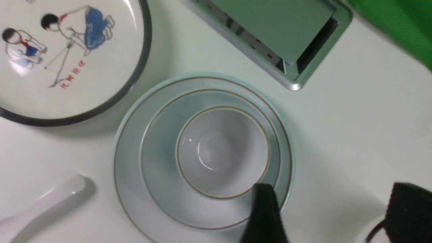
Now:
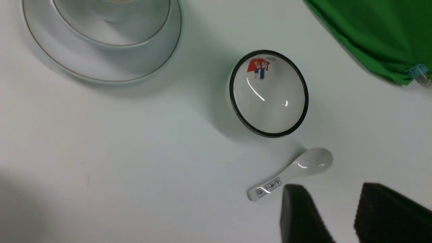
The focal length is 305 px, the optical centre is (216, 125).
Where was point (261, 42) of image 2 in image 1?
[400, 167]
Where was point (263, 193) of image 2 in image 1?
out of view
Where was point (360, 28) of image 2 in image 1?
out of view
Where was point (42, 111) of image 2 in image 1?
out of view
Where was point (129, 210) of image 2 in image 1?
out of view
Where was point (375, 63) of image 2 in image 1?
out of view
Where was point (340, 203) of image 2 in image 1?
out of view
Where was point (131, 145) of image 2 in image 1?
out of view
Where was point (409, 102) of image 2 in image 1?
out of view
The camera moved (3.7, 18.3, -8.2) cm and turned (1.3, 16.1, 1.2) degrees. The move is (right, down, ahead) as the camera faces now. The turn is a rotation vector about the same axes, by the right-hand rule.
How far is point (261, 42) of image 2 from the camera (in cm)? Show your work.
Match in image 1: (400, 167)
Lens distortion: small
Without the rotation = (400, 167) rotated by (-1.3, -16.1, -1.2) degrees = (299, 166)
Disparity in y = 166 - 42 = 124 px
Pixels from centre = 166 - 125 = 41 px
Depth = (focal length * move down - pixels from centre * move ahead) / disparity = (305 * 18.3 - 41 * (-8.2)) / 124 = (5581.5 - (-336.2)) / 124 = 5917.7 / 124 = 47.7 cm
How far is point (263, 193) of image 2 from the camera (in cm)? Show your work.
Match in image 1: out of view, so can't triangulate
Estimated depth ~ 43.7 cm
